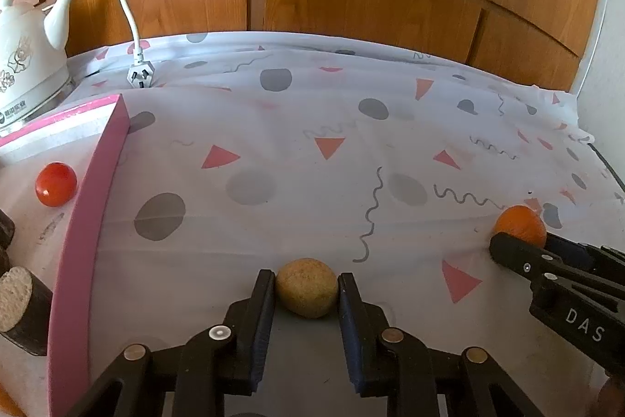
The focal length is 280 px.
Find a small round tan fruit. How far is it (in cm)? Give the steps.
Pixel: (307, 293)
Endpoints: (306, 257), (306, 318)
Size in pixels = 318 - 257 = 61 px
True size ≈ 2.5 cm
Depth = focal length · true size / size in pixels = 280 · 2.5 / 61 = 11.5 cm
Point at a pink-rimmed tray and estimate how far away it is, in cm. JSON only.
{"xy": [86, 235], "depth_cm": 10.5}
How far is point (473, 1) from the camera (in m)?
0.322
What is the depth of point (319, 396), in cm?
8.8
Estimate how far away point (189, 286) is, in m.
0.114
